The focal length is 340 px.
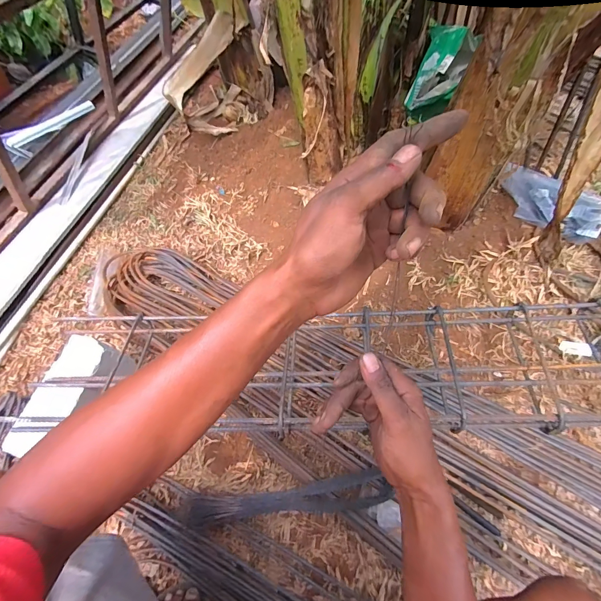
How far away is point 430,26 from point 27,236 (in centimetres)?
152.2

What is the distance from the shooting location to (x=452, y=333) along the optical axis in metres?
0.92

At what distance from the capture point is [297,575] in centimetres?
67.9

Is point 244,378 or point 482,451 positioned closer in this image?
point 244,378

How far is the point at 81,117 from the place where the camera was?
172.1 centimetres

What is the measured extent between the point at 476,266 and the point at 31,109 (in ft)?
8.86

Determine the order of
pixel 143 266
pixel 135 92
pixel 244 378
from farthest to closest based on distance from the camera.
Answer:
1. pixel 135 92
2. pixel 143 266
3. pixel 244 378

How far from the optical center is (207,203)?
123.2cm

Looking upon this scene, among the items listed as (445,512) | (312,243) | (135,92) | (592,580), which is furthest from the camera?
(135,92)

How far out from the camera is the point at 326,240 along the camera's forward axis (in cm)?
22.5

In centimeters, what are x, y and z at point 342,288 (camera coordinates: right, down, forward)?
(3.2, -0.9, 26.2)

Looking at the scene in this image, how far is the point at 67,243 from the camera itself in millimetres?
1275

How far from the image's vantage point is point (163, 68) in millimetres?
2196

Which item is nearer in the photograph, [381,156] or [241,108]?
[381,156]

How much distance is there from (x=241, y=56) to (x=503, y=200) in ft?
4.06

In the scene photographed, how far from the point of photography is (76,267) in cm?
120.0

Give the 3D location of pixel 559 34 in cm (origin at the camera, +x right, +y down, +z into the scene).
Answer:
(42.2, -43.3, 55.1)

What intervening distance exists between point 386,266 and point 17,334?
1152 millimetres

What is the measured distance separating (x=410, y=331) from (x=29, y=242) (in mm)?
1420

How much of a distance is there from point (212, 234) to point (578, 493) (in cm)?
120.4

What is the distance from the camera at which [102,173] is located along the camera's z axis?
1526 millimetres

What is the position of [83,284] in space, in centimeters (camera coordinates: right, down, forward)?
(-74.7, -5.6, 116.6)

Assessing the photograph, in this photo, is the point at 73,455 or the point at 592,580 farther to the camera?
the point at 592,580
